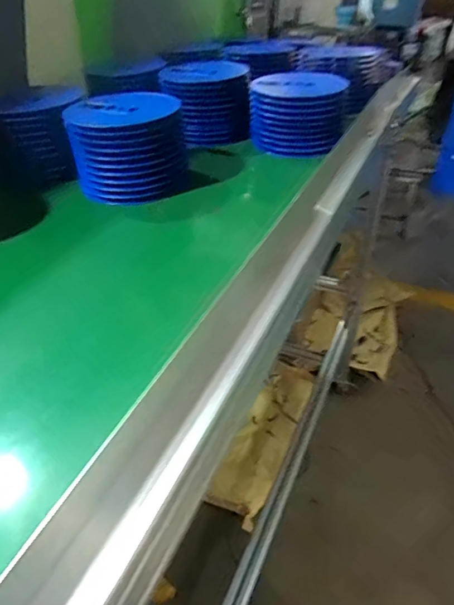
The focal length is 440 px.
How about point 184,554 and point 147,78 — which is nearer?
point 147,78

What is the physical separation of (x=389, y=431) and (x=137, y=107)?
1.55 metres

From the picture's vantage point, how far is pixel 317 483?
1627 mm

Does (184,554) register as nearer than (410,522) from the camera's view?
Yes

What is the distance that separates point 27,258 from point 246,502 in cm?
107.7

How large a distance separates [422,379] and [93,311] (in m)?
1.59

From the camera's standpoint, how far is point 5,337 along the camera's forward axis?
2.296 feet

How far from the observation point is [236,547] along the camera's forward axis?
1.36 m

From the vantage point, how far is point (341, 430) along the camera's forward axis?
1.74 meters

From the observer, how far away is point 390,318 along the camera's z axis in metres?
2.29

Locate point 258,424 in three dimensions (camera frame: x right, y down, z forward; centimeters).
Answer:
(12.4, 48.0, 173.6)

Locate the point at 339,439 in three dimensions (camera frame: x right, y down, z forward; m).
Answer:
(0.438, 0.536, 1.718)

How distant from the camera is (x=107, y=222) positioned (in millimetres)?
748

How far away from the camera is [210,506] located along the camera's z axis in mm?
1399

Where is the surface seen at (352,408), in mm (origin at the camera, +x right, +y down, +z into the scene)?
(509, 428, 1783)

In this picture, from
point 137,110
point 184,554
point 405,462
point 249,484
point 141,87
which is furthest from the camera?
point 405,462

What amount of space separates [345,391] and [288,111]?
1299mm

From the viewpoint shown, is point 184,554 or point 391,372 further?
point 391,372

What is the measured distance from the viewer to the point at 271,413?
172.1 cm

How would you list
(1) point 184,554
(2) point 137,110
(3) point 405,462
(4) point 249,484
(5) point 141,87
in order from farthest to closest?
(3) point 405,462, (4) point 249,484, (1) point 184,554, (5) point 141,87, (2) point 137,110

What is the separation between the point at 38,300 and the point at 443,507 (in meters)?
1.57

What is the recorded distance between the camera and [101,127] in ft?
2.06

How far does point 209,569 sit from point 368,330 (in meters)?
1.37
